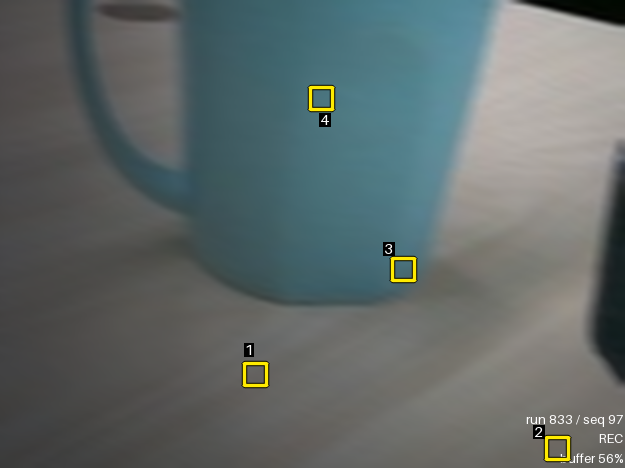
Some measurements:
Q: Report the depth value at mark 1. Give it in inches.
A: 9.2
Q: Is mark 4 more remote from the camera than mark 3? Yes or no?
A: no
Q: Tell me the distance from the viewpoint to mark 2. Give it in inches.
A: 8.9
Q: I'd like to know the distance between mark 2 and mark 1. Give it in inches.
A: 2.7
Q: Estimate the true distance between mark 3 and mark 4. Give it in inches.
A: 2.4
